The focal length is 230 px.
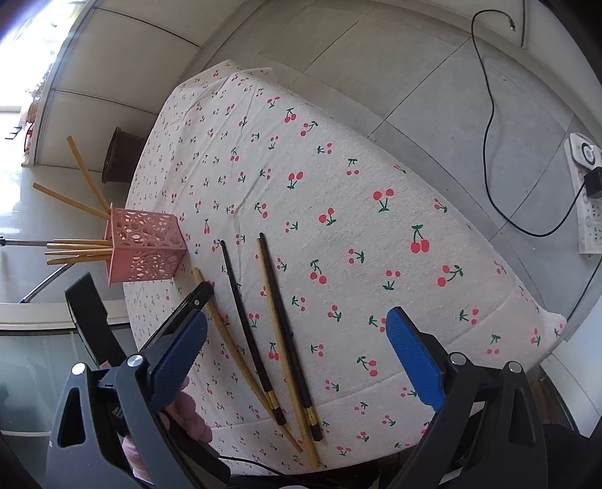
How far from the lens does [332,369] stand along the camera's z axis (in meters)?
0.159

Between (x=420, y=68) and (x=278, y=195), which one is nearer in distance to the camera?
(x=278, y=195)

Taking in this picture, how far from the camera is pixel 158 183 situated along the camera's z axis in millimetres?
333

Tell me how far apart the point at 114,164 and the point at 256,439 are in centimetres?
103.1

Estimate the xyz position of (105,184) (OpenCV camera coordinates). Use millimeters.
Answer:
(-985, -332, 854)

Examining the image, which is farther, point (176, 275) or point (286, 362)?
point (176, 275)

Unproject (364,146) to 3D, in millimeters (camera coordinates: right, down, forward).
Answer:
(49, -74, 153)

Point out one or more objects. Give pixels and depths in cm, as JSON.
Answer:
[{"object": "dark chopstick", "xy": [248, 331], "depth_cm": 20.8}]

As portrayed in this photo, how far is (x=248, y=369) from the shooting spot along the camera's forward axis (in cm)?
21.2

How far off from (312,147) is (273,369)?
0.647 feet

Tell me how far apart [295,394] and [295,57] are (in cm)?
77.4

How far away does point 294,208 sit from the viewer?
7.22 inches

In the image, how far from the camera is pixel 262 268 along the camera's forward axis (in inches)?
7.72

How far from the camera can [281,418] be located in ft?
0.598

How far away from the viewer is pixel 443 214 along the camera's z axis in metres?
0.122

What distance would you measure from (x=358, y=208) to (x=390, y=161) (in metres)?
0.041

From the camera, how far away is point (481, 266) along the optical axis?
0.344ft

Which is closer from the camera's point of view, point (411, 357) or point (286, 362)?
point (411, 357)
